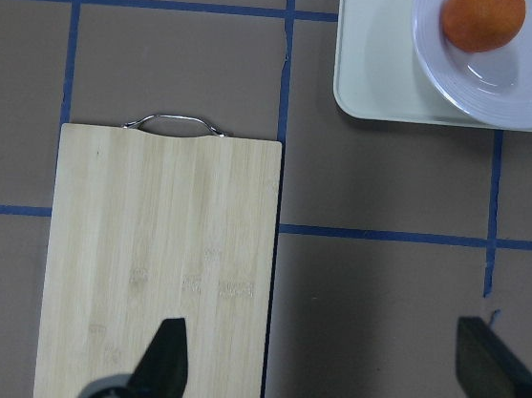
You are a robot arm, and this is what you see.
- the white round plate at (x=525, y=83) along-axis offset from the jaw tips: 0.345 metres.
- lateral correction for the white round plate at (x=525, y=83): 0.258 metres right.
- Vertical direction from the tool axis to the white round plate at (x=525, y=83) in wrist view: Up.
